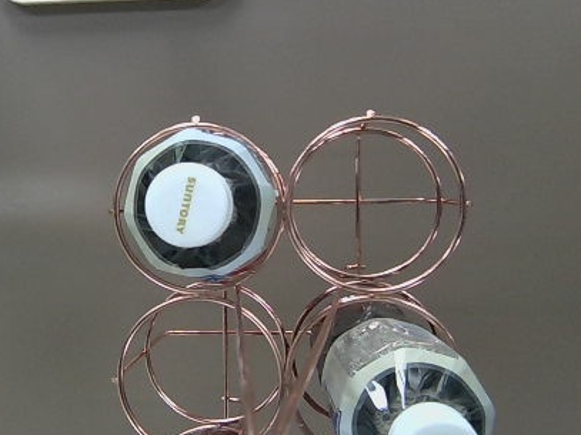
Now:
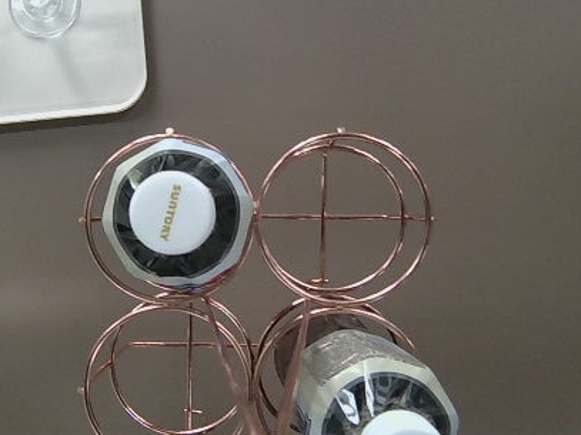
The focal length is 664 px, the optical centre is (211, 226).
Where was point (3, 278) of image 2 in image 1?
[65, 169]
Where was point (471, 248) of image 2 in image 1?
[567, 163]
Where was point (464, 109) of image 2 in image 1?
[571, 15]
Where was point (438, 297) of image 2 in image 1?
[528, 213]
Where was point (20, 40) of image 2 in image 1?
out of view
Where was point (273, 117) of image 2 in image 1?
[366, 12]
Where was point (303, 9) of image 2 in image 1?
out of view
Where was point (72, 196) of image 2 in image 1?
[144, 85]
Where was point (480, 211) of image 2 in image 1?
[579, 125]
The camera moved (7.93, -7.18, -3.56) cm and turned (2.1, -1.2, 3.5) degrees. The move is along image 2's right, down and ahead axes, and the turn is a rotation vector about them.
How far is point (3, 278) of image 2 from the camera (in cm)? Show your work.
Match in image 1: (65, 169)
Lens distortion: small
With the camera's turn undone = (65, 169) rotated by (-2.1, 1.2, -3.5) degrees = (77, 202)
Parallax in y = 202 - 278 = -76 px
Pixels from centre = 202 - 226 = -24 px
Depth = (focal length · move down - pixels from centre · move ahead) / parallax = (664 · (-7.18) - (-24) · (-3.56)) / (-76) = (-4767.52 - 85.44) / (-76) = -4852.96 / (-76) = 63.9 cm
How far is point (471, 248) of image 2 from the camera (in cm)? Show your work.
Match in image 1: (567, 163)
Lens distortion: small
With the camera's turn undone = (567, 163) rotated by (-2.1, 1.2, -3.5) degrees = (580, 165)
Parallax in x = 580 - 471 = 109 px
Pixels from centre = 580 - 211 = 369 px
Depth = (focal length · move right - pixels from centre · move ahead) / parallax = (664 · 7.93 - 369 · (-3.56)) / 109 = (5265.52 - (-1313.64)) / 109 = 6579.16 / 109 = 60.4 cm
